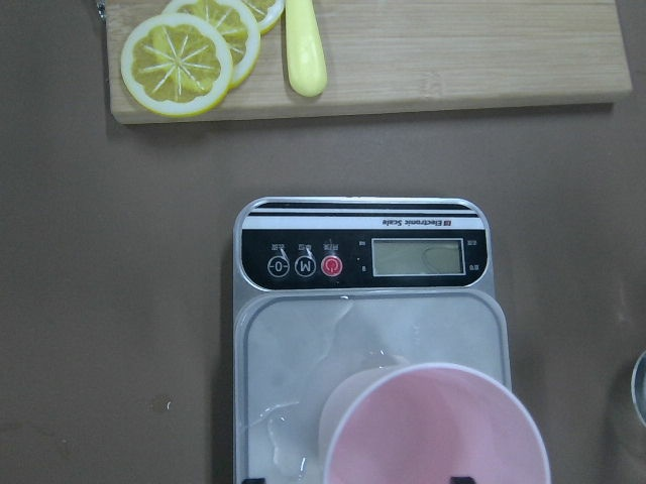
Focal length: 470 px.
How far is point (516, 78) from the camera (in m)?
0.297
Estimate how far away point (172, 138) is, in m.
0.273
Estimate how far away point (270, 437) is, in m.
0.224
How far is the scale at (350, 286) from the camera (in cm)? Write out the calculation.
Actual size: about 14.2 cm
Edge pixels: (235, 341), (506, 338)
Size in pixels = sqrt((506 - 235)^2 + (341 - 338)^2) = 271 px
Depth = focal length * actual size / size in pixels = 470 * 14.2 / 271 = 24.6 cm
